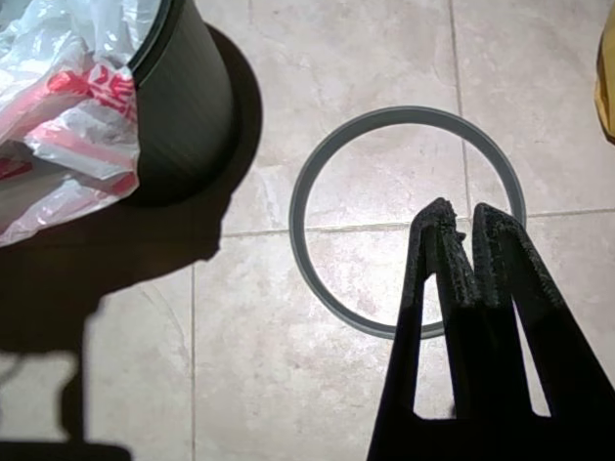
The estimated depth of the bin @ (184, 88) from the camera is 54.7 cm.
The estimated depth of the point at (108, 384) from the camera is 70.3 cm.
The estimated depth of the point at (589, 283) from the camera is 63.6 cm.
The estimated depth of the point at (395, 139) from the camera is 70.9 cm.
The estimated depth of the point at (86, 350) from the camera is 71.5 cm.
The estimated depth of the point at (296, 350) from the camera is 67.5 cm.
